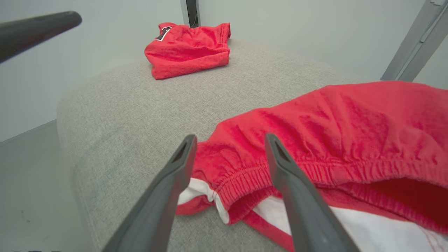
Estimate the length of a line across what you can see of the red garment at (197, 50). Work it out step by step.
Actual size ≈ 16.9 cm
Opposite edges: (144, 50), (229, 50)
Size in the image = 229 - 144 = 85 px
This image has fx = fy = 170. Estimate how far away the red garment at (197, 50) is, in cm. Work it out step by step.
Distance = focal length * actual size / size in the image = 170 * 16.9 / 85 = 33.8 cm
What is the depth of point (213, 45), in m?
0.40
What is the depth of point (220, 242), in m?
0.14
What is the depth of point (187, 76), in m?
0.32
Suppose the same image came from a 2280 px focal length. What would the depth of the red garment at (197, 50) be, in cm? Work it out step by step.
Distance = focal length * actual size / size in the image = 2280 * 16.9 / 85 = 453.3 cm
